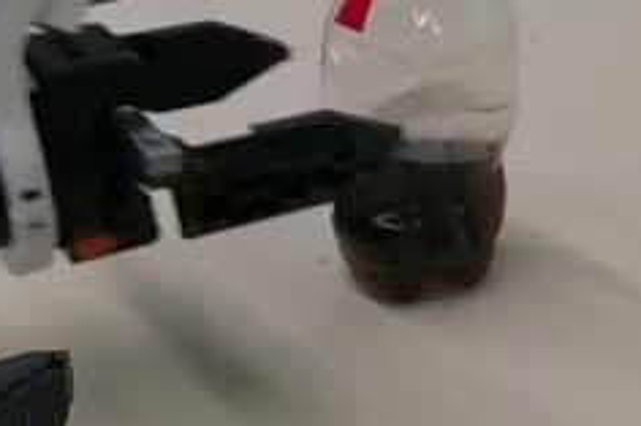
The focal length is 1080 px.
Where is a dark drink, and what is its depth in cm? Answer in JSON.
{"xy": [422, 221], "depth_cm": 39.2}
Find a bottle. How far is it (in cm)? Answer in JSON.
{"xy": [422, 23], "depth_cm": 36.6}
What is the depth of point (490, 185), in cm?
40.2
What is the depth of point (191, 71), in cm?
34.3
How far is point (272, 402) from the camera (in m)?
0.365
